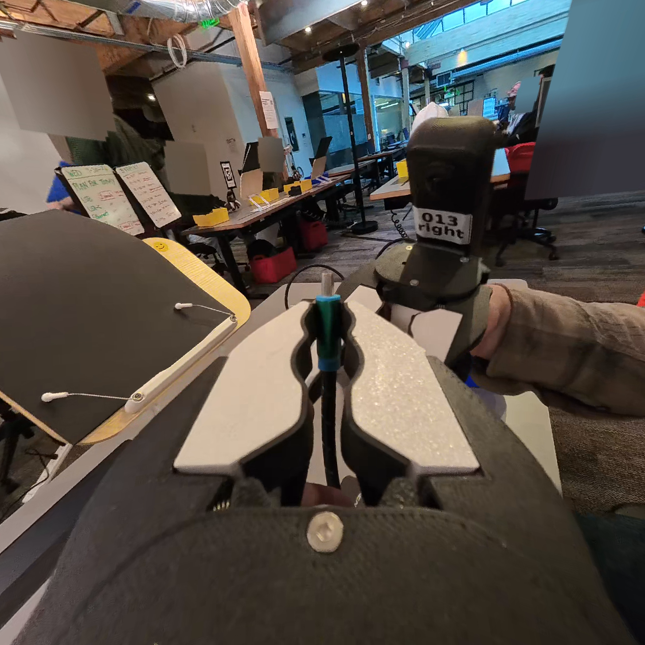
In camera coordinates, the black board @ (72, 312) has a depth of 41.7 centimeters.
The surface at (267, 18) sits 384.2 centimeters from the camera.
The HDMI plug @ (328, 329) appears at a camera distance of 12.5 centimeters.
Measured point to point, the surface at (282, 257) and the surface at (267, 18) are 329.8 centimeters apart.
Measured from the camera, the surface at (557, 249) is 238.4 centimeters away.
